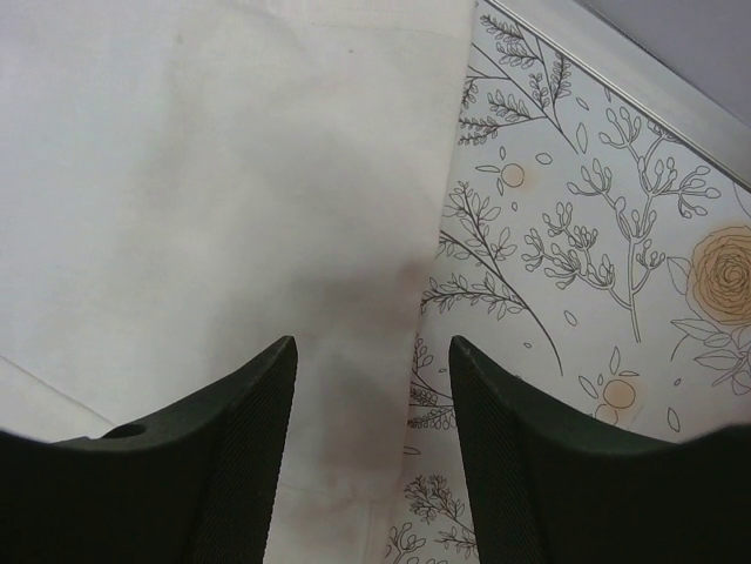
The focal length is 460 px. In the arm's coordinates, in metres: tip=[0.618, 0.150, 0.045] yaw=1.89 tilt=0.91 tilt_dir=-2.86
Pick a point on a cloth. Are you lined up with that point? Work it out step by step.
Cloth: pixel (225, 169)
Spot straight below the gripper: (369, 340)
Error right in the image: about -0.054 m
Error up in the image: about 0.063 m
Image right, in the arm's axes = (cos(yaw), sin(yaw)) = (cos(1.89), sin(1.89)) = (-0.314, 0.949)
Image up, in the arm's axes = (-sin(yaw), cos(yaw)) = (-0.949, -0.314)
Move = error right * image right + error up * image up = -0.054 * (-0.314, 0.949) + 0.063 * (-0.949, -0.314) = (-0.043, -0.071) m
Target = tip + move = (0.618, 0.150) + (-0.043, -0.071) = (0.575, 0.079) m
Distance to move = sqrt((-0.043)^2 + (-0.071)^2) = 0.083 m
Lined up (within 0.02 m)? 0.083 >= 0.02, so no
